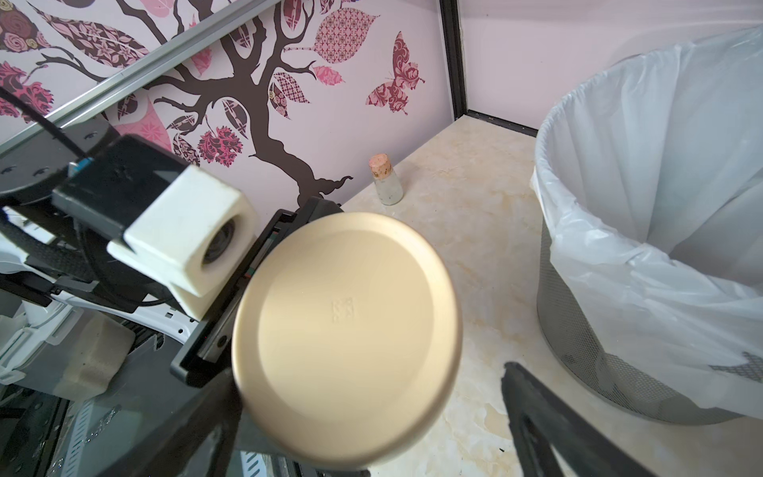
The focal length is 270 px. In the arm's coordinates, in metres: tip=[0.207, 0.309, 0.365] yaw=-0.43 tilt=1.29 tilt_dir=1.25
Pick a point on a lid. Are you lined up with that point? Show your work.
Lid: pixel (346, 334)
Spot straight below the gripper: (373, 381)
Gap right in the picture ~ -0.004 m
Gap up in the picture ~ 0.009 m
Picture right, in the arm's axes = (cos(yaw), sin(yaw)) = (cos(-0.43), sin(-0.43)) = (0.909, -0.417)
Picture up, in the arm's axes = (-sin(yaw), cos(yaw)) = (0.417, 0.909)
Move = gap right * picture right + gap up * picture up = -0.004 * (0.909, -0.417) + 0.009 * (0.417, 0.909) = (0.000, 0.010) m
Target = tip + move = (0.207, 0.309) + (0.000, 0.010) = (0.207, 0.319) m
Distance to move = sqrt(0.000**2 + 0.010**2) = 0.010 m
Lined up (within 0.02 m)? 0.010 < 0.02, so yes
